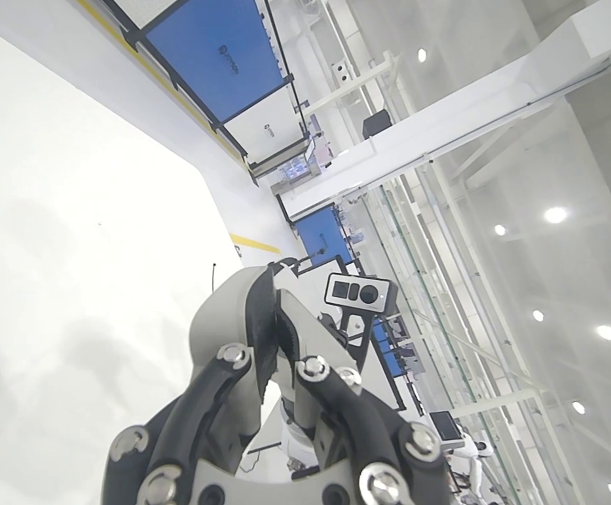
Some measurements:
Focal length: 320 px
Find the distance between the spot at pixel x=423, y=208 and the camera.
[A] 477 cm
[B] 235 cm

A

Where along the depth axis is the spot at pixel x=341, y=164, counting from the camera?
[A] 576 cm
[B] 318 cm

B

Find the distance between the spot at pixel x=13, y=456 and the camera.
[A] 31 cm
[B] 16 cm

B

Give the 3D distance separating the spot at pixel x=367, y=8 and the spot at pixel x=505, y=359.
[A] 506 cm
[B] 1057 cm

A

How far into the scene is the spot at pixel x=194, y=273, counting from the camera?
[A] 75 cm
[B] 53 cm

B

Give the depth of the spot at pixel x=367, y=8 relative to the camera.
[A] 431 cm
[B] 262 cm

A

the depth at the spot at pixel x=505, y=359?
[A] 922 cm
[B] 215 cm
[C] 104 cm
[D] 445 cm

D

